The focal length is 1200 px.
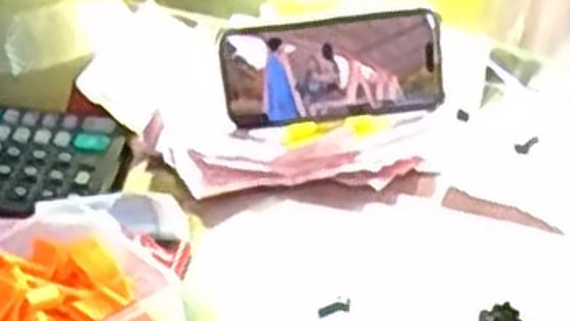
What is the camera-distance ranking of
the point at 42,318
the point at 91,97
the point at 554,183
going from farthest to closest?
the point at 91,97
the point at 554,183
the point at 42,318

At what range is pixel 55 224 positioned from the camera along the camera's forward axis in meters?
0.713

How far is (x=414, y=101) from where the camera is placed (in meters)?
0.839

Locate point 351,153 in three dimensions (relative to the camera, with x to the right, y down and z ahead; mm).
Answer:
(45, -4, 805)

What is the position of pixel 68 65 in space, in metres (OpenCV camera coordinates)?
(-0.156, -0.069, 0.883)

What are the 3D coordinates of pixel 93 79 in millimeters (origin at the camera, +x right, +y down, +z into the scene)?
(-136, -57, 868)

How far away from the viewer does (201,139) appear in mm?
831

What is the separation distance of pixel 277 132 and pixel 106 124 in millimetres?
126

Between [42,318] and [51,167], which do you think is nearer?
[42,318]

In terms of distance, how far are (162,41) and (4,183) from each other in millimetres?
176

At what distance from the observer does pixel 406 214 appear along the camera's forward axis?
78.8 centimetres

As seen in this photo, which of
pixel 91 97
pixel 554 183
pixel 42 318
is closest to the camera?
pixel 42 318

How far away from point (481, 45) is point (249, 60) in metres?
0.177

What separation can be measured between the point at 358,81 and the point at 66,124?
0.207 meters

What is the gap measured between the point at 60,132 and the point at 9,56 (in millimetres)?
70

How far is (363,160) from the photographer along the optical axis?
2.627 ft

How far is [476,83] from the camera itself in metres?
0.868

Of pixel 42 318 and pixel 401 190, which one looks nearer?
pixel 42 318

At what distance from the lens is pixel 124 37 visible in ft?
2.928

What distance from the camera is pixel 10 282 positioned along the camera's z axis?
63.2cm

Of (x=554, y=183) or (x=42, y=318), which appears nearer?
(x=42, y=318)

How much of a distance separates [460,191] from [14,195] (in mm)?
291

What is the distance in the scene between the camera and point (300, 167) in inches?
31.50
